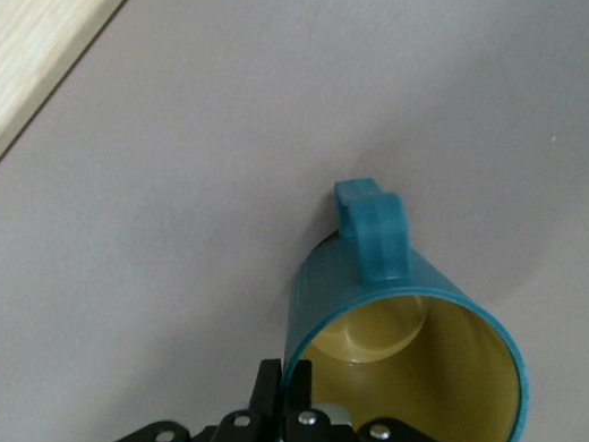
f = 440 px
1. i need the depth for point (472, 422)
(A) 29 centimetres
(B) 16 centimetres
B
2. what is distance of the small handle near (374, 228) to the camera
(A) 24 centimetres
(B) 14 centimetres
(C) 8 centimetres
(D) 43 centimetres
B
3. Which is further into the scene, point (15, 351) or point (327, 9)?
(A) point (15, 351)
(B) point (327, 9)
A
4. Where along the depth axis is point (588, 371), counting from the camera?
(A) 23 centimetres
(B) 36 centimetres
A
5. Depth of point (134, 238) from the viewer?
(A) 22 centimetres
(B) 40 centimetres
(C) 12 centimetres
A
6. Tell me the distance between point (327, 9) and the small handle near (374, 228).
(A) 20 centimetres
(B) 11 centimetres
B
